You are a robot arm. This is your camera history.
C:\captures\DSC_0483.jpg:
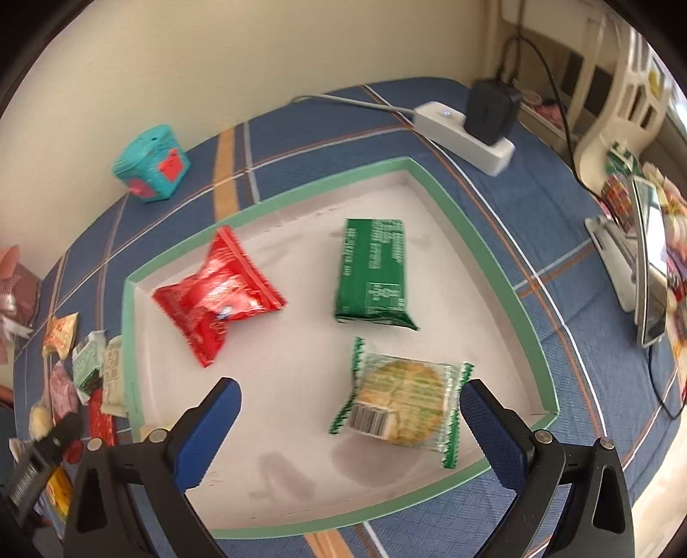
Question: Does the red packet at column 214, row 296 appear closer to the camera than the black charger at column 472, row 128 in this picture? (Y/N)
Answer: Y

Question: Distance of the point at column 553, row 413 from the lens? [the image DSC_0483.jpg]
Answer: 4.6 in

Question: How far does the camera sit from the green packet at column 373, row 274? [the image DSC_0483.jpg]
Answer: 6.4 in

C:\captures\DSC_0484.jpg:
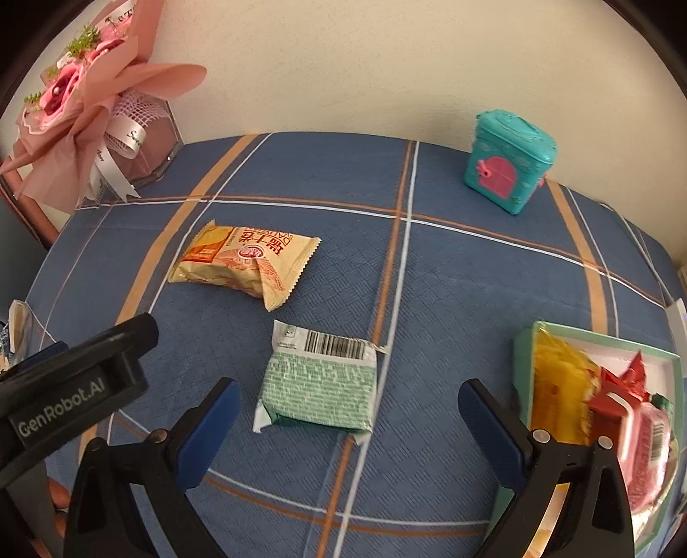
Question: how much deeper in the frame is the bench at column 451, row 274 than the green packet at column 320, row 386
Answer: 2.1 in

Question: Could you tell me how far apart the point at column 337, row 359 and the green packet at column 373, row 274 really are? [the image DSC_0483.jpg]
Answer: 2.3 in

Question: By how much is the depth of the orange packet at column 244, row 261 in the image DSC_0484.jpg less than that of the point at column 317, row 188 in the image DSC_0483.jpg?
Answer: 1.9 in

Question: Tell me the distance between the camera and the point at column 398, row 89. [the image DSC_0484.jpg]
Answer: 9.1 in

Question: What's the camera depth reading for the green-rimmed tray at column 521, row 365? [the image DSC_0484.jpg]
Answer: 5.6 in

